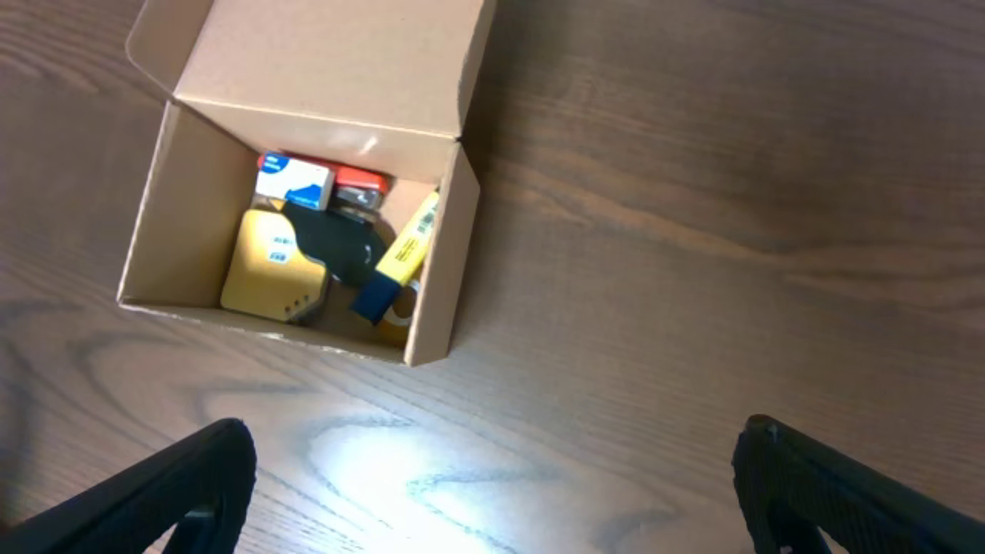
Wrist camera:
Looking at the gripper, is the container located at (182, 194) off to its left or its right? Answer: left
Project the fingertip-to-container located at (182, 194) vector onto the approach axis: how long is it, in meters? Answer: 0.256
